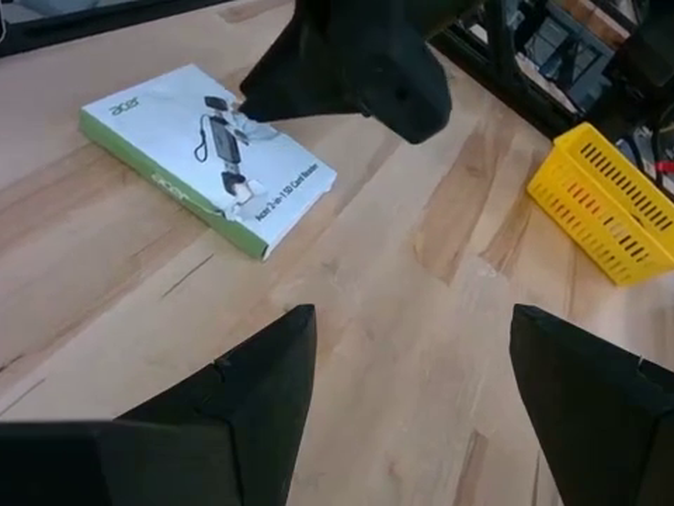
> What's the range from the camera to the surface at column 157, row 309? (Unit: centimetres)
About 20.7 cm from the camera.
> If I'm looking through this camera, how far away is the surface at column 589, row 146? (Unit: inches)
17.6 in from the camera.
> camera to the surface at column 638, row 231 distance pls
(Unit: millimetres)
I'd say 358 mm.
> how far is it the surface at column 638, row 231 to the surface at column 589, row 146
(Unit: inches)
About 5.1 in, straight-line.
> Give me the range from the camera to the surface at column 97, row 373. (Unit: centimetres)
That's 18.3 cm.
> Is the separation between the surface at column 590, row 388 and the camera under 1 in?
no
